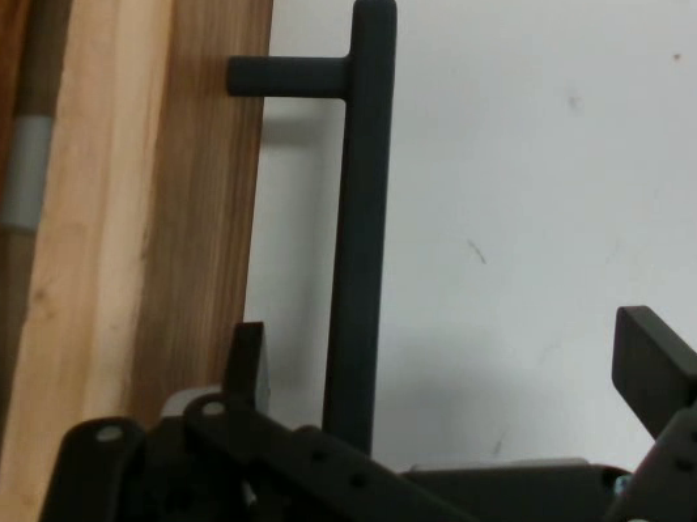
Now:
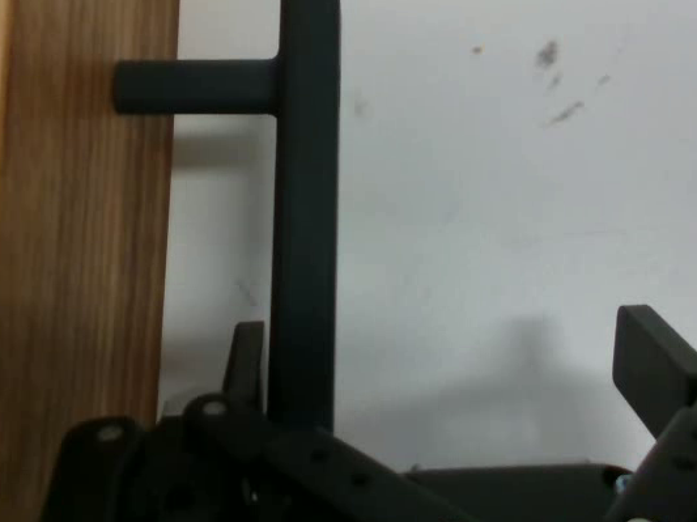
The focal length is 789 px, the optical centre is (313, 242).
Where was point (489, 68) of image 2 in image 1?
[692, 72]
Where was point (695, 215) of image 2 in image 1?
out of view
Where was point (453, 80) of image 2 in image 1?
[660, 81]
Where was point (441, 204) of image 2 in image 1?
[649, 184]
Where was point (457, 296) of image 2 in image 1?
[663, 260]
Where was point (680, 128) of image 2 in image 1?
out of view
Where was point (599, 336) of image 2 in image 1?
out of view
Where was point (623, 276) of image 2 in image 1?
out of view
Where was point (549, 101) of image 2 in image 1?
out of view
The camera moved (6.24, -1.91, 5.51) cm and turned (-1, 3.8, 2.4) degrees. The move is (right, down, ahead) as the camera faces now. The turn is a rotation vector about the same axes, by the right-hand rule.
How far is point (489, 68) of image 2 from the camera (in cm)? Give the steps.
Match in image 1: (692, 72)
Lens distortion: small
Corrected for the turn = (692, 72) rotated by (1, -3.8, -2.4) degrees = (623, 48)
Disparity in x = 623 - 489 = 134 px
Pixels from centre = 623 - 313 = 310 px
Depth = (focal length × move right - pixels from centre × move ahead) / disparity = (789 × 6.24 - 310 × 5.51) / 134 = (4923.36 - 1708.1) / 134 = 3215.26 / 134 = 24.0 cm
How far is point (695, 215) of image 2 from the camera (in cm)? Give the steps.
Match in image 1: out of view, so can't triangulate
Estimated depth ≈ 23.3 cm
